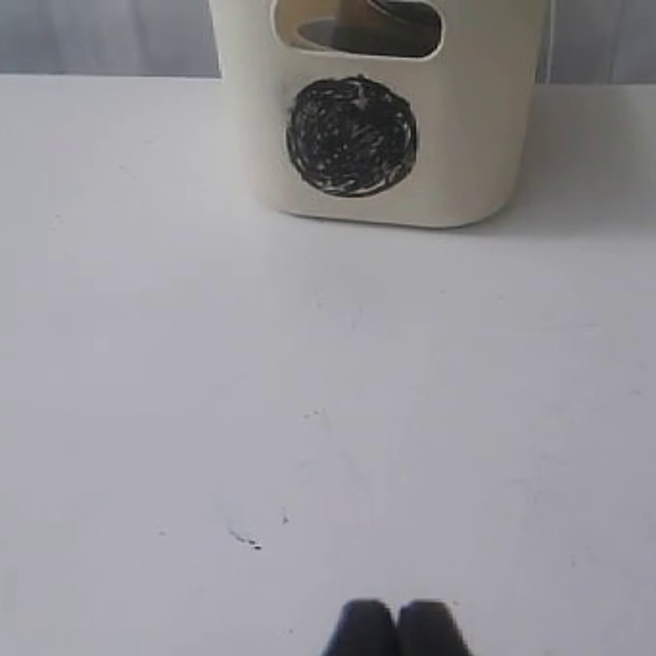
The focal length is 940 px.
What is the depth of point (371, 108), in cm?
45.2
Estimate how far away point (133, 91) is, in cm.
65.6
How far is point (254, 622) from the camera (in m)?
0.300
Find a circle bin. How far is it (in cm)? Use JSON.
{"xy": [382, 110], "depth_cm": 45.3}
